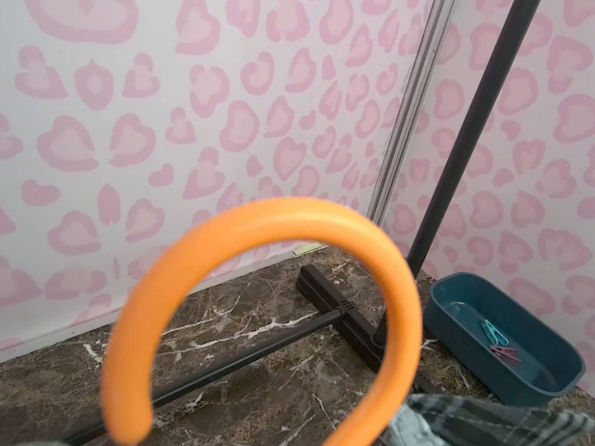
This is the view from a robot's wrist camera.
Question: Between the spot at (568,358) and the spot at (45,422), what's the distance (inches)? Roughly is fine. Answer in JSON.
Answer: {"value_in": 30}

Question: Between the spot at (52,333) and the spot at (538,266), what's the distance (inches)? Roughly is fine. Answer in JSON.
Answer: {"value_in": 32}

Question: Between the spot at (178,201) and the spot at (567,107), what's the distance (inches)? Roughly is fine. Answer in JSON.
Answer: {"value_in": 25}

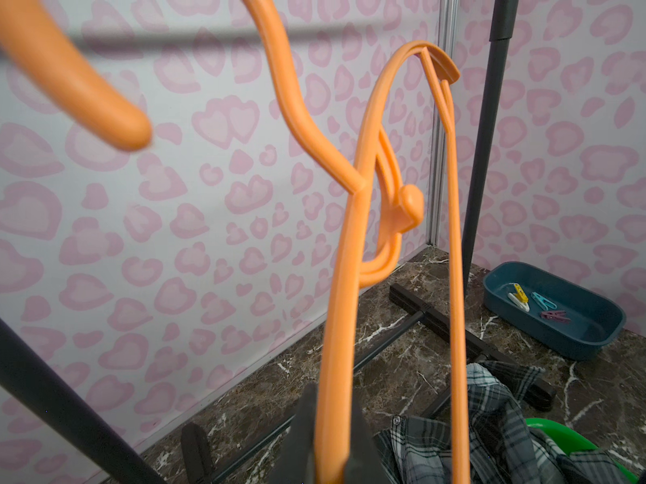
Question: Between the spot at (435,357) and the spot at (266,282), what's the distance (inches)? Roughly is fine. Answer in JSON.
Answer: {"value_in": 16}

Question: Between the spot at (494,334) and the spot at (304,53), what's the distance (inches)? Roughly is fine. Answer in JSON.
Answer: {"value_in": 28}

Question: Between the spot at (263,114) and the spot at (212,24), what's the distance (inches)? Roughly is fine. Answer in JSON.
Answer: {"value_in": 6}

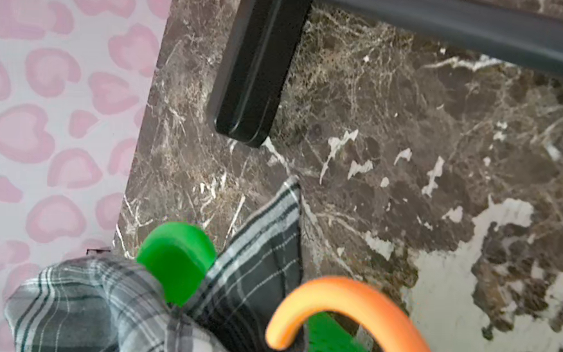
Question: Between the spot at (56,324) and the spot at (463,90), what's the distance (inches)? Roughly is fine. Answer in JSON.
Answer: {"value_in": 8}

Question: Between the spot at (528,349) and the spot at (427,60), what's the distance (inches)? Roughly is fine. Answer in JSON.
Answer: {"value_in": 6}

Question: Between the spot at (319,184) and the spot at (441,151), what's the distance (inches)? Roughly is fine. Answer in JSON.
Answer: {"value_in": 4}

